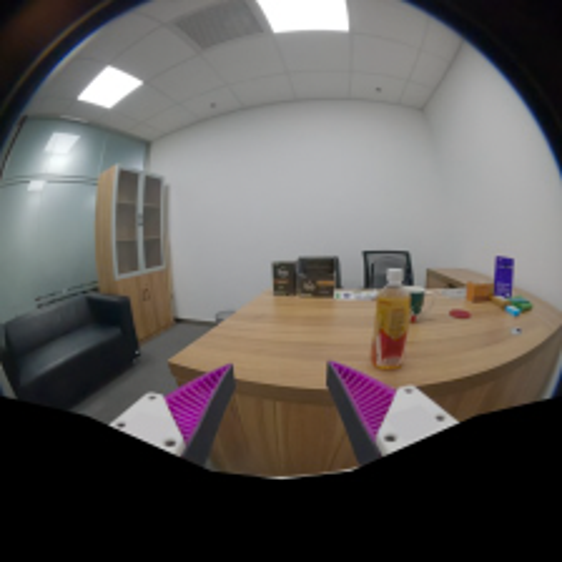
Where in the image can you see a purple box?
(505, 274)

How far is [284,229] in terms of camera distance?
2.06m

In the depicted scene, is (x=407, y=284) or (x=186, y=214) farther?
(x=186, y=214)

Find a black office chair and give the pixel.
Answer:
[385, 267]

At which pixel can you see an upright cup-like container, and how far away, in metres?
[392, 329], 0.325 metres

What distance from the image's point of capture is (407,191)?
174.4 centimetres

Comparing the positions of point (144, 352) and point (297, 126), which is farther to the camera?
point (297, 126)

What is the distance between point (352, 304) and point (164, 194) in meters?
2.37

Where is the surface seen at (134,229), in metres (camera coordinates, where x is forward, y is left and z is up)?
(1.759, 1.463, 0.496)

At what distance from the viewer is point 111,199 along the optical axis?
1411 millimetres

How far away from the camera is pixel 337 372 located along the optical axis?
0.12 meters

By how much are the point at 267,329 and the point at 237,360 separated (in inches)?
6.80

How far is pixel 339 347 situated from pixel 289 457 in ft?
0.98

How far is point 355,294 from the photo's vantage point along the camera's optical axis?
0.92 metres

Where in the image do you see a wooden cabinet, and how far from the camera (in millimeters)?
(141,252), 1888 millimeters

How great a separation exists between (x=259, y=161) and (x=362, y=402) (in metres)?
2.27

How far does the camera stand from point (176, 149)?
2.09 metres

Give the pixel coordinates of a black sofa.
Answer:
[63, 342]

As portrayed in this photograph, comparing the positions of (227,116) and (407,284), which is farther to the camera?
(227,116)

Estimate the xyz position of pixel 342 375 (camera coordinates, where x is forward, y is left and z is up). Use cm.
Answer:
(12.0, -3.6, -5.8)

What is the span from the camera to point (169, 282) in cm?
236.7

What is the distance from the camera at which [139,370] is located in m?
1.40
